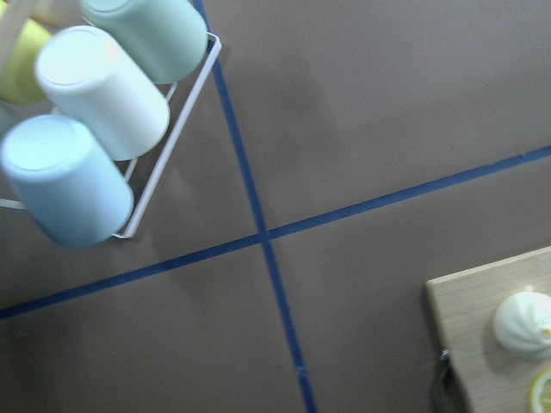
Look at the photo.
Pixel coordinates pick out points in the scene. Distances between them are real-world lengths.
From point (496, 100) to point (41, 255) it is 19.3 inches.
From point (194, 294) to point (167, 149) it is 6.0 inches.
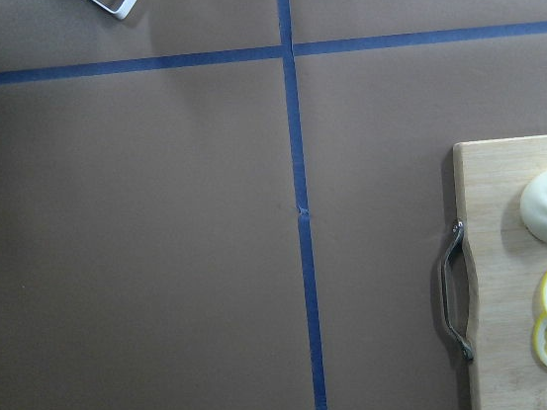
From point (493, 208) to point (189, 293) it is 10.1 inches.
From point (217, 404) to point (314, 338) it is 3.9 inches.
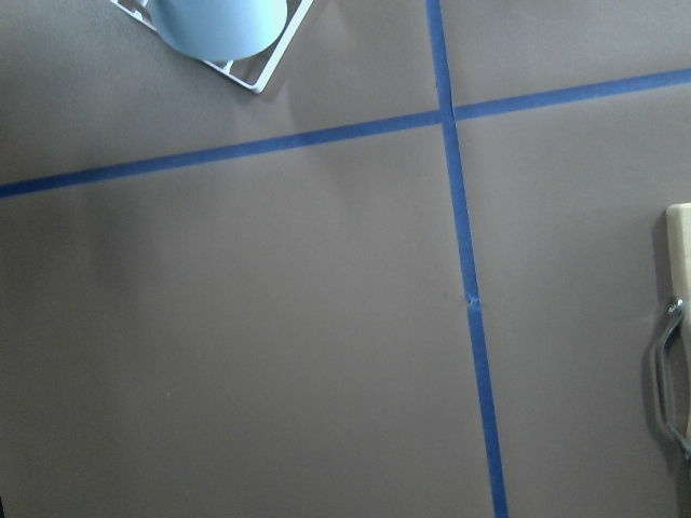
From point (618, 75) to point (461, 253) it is 6.4 inches.
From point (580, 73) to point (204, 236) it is 11.5 inches.
